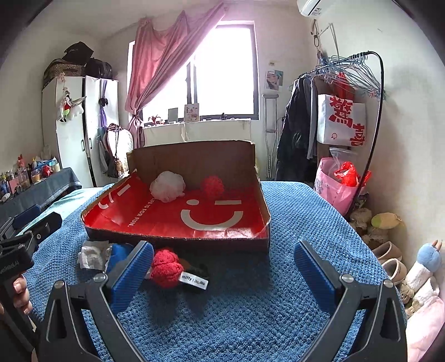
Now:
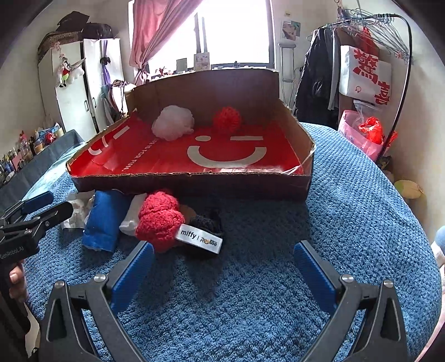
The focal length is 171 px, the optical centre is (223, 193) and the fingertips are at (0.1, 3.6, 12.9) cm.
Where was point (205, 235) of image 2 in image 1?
[197, 278]
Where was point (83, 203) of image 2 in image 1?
[99, 251]
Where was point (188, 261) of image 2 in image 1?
[185, 295]
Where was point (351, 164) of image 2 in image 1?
[314, 218]
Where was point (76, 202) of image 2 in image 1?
[93, 249]
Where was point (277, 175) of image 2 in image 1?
[244, 240]
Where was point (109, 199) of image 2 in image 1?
[124, 251]
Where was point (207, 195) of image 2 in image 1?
[197, 252]
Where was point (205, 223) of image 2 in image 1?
[197, 271]
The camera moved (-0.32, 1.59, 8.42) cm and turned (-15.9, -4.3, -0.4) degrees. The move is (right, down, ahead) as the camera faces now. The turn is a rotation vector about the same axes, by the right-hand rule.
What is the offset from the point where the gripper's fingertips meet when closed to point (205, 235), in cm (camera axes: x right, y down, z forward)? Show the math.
Same point in image 1: (197, 278)
Lens distortion: too large to triangulate
Depth ~ 12.6 cm
Right of the camera = (x - centre x) * depth / focal length = (205 - 223) * 12.6 / 171 = -1.3 cm
Down from the camera = (y - centre y) * depth / focal length = (235 - 193) * 12.6 / 171 = 3.1 cm
From the fingertips = (right, down, depth) - fingertips = (-1.3, 3.1, 12.6) - (0.1, 3.6, 12.9) = (-1.4, -0.5, -0.3) cm
Between the fingers? yes
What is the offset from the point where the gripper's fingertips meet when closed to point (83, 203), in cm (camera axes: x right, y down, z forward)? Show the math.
Same point in image 1: (99, 251)
Lens distortion: too large to triangulate
Depth ~ 17.6 cm
Right of the camera ~ -19.1 cm
Down from the camera ~ 1.4 cm
From the fingertips = (right, down, depth) - fingertips = (-19.1, 1.4, 17.6) - (0.1, 3.6, 12.9) = (-19.2, -2.2, 4.7) cm
Between the fingers? no
